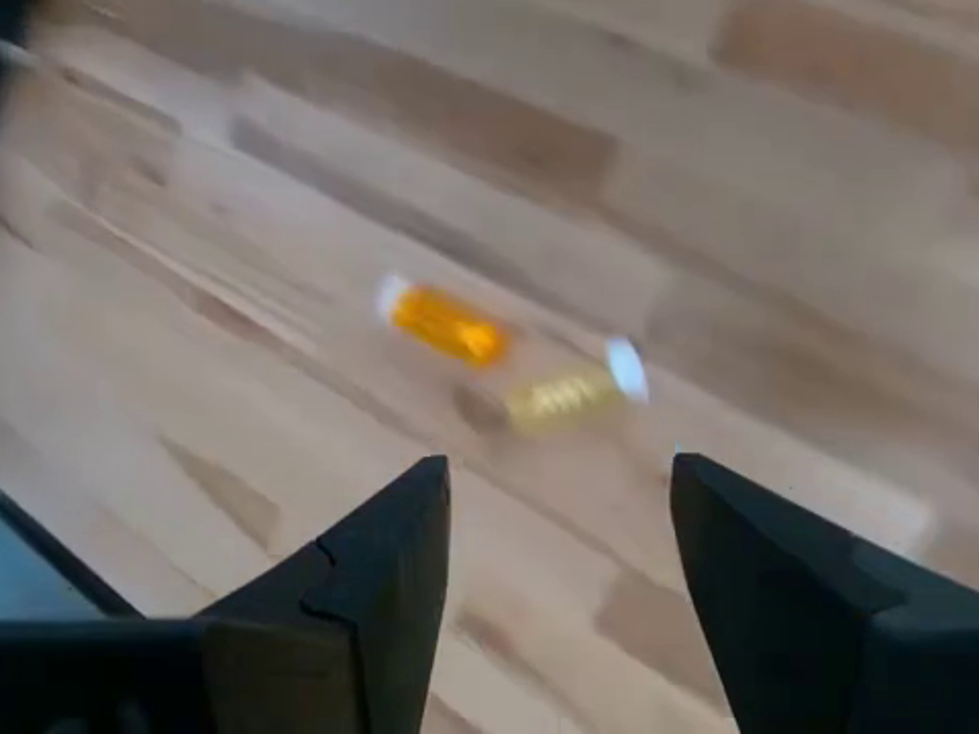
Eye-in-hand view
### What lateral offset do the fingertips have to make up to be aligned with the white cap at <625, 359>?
4.4 cm to the right

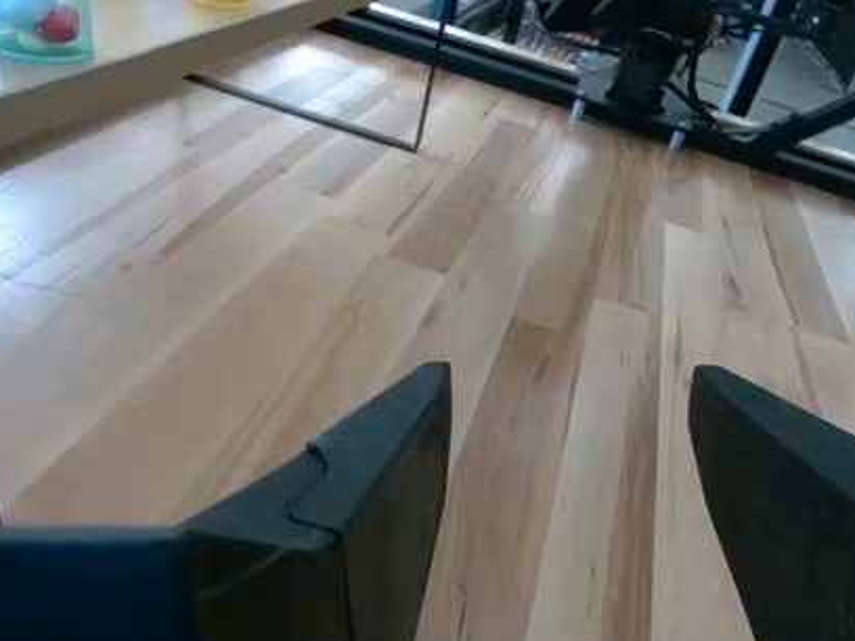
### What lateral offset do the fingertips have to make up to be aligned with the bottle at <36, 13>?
13.0 cm to the left

